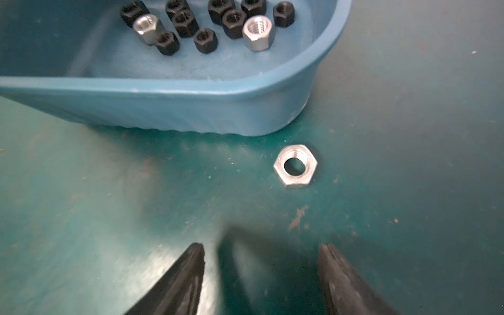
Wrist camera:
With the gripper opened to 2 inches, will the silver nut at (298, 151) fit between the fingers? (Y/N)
Y
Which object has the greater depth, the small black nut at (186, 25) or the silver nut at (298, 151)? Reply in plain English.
Of the small black nut at (186, 25) and the silver nut at (298, 151), the one farther from the camera is the small black nut.
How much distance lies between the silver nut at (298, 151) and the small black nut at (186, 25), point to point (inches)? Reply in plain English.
distance from the silver nut at (298, 151) to the small black nut at (186, 25) is roughly 6.2 inches
